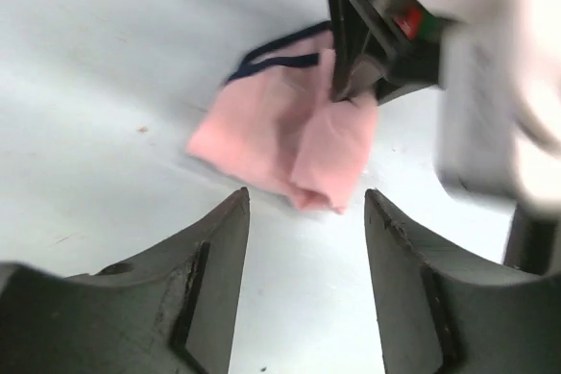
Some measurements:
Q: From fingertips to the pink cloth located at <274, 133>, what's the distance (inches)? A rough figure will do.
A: Roughly 3 in
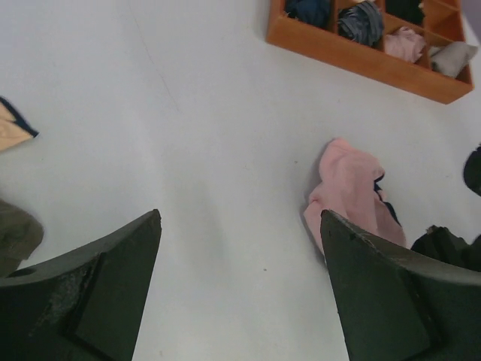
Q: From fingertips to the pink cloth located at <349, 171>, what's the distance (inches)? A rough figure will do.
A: Roughly 12 in
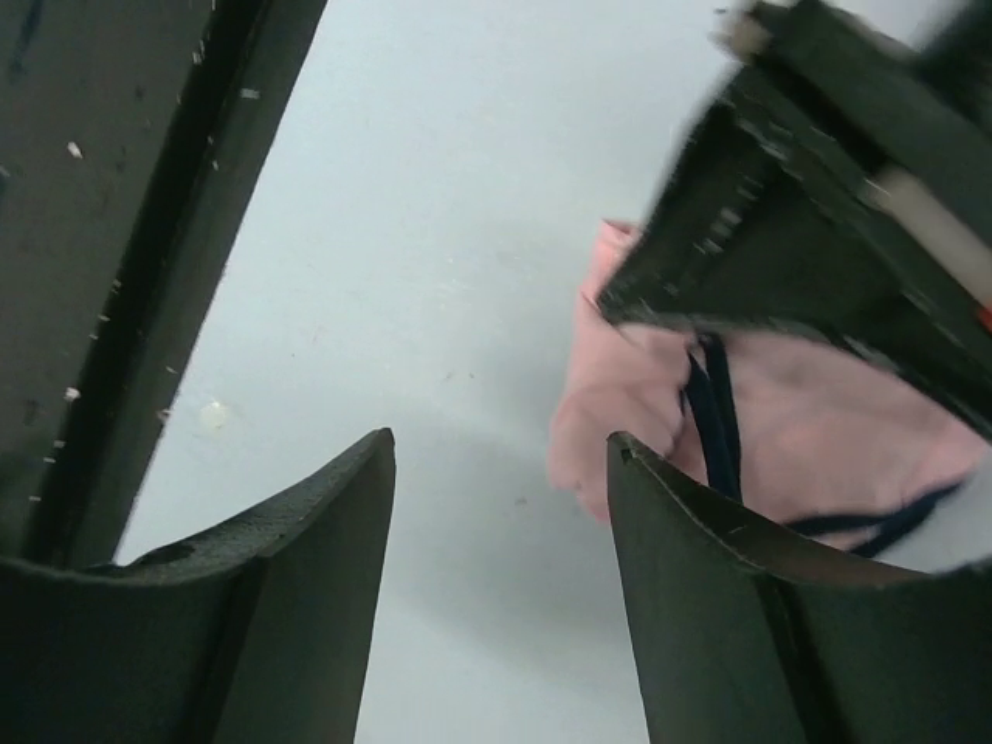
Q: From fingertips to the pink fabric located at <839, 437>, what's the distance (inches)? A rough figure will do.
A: Roughly 6 in
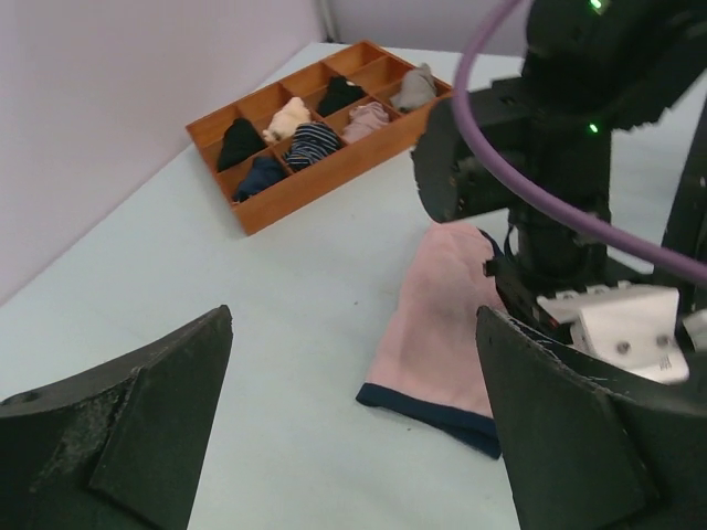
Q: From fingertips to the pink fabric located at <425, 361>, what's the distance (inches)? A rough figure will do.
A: Roughly 11 in
